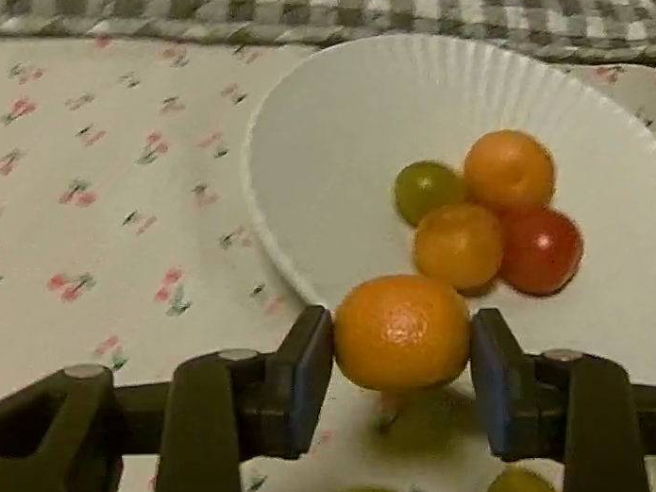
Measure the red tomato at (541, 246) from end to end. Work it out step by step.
Real size ≈ 3.7 cm
Edge pixels: (540, 295), (543, 207)
Size in pixels = √((543 − 540)² + (295 − 207)²) = 88 px
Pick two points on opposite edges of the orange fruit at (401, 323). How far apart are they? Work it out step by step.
Real size ≈ 2.5 cm
Edge pixels: (401, 275), (401, 392)
Size in pixels = 392 − 275 = 117 px
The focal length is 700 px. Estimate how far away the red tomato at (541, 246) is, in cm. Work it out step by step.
Distance from the camera = focal length × real size ÷ size in pixels = 700 × 3.7 ÷ 88 = 29.4 cm
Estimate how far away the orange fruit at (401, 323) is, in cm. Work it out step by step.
Distance from the camera = focal length × real size ÷ size in pixels = 700 × 2.5 ÷ 117 = 15.0 cm
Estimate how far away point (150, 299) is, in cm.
24.8
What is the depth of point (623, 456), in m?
0.075
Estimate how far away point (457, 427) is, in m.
0.242
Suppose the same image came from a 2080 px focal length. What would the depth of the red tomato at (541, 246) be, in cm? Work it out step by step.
Distance from the camera = focal length × real size ÷ size in pixels = 2080 × 3.7 ÷ 88 = 87.5 cm
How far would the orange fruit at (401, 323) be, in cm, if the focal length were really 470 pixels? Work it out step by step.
Distance from the camera = focal length × real size ÷ size in pixels = 470 × 2.5 ÷ 117 = 10.0 cm
